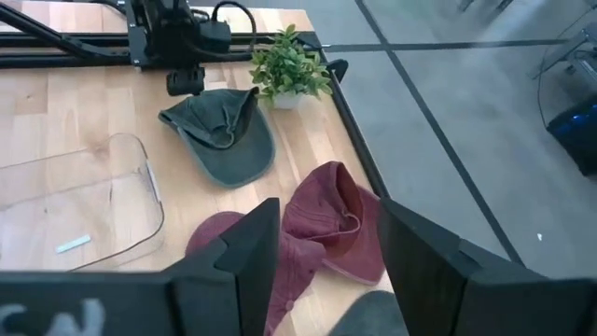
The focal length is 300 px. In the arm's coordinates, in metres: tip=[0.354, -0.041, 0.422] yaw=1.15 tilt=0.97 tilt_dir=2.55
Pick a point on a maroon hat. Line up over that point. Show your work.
Maroon hat: at (301, 253)
Where the gripper would land: (232, 330)
Offset right in the picture ≈ 0.086 m
Offset up in the picture ≈ 0.100 m
Picture right, in the arm's axes = (cos(yaw), sin(yaw)) = (cos(1.15), sin(1.15)) = (0.408, 0.913)
Picture up, in the arm's axes = (-sin(yaw), cos(yaw)) = (-0.913, 0.408)
Move = offset right × picture right + offset up × picture up = 0.086 × (0.408, 0.913) + 0.100 × (-0.913, 0.408) = (-0.056, 0.119) m
Target = tip + move = (0.354, -0.041) + (-0.056, 0.119) = (0.298, 0.078) m
Length of the move = √((-0.056)² + 0.119²) = 0.132 m
Lined up to begin with (within 0.02 m)? 0.132 ≥ 0.02, so no
